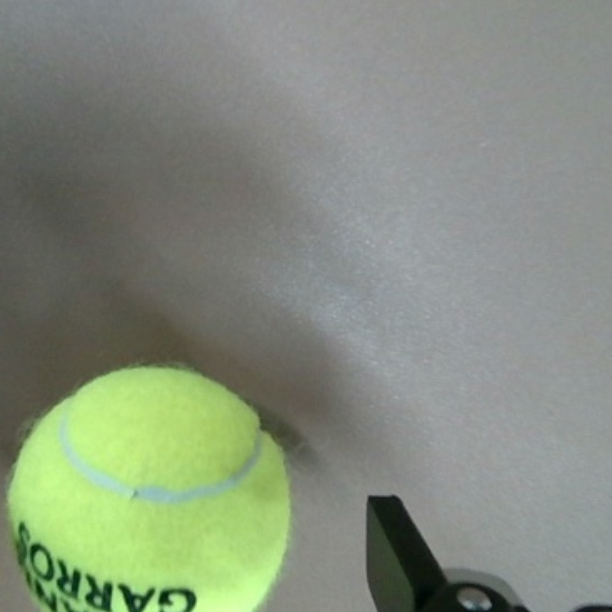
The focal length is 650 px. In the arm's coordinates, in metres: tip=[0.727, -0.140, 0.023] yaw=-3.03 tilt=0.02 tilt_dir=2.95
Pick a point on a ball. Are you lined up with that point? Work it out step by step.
Ball: pixel (150, 512)
Spot straight below the gripper: (178, 529)
Error right in the picture ≈ -0.004 m
Error up in the picture ≈ 0.023 m
Picture right, in the arm's axes = (cos(yaw), sin(yaw)) = (cos(-3.03), sin(-3.03)) = (-0.994, -0.111)
Picture up, in the arm's axes = (-sin(yaw), cos(yaw)) = (0.111, -0.994)
Move = error right × picture right + error up × picture up = -0.004 × (-0.994, -0.111) + 0.023 × (0.111, -0.994) = (0.007, -0.022) m
Goal = tip + move = (0.727, -0.140) + (0.007, -0.022) = (0.734, -0.162) m
Distance to move = √(0.007² + (-0.022)²) = 0.023 m
Lined up (within 0.02 m)? 0.023 ≥ 0.02, so no
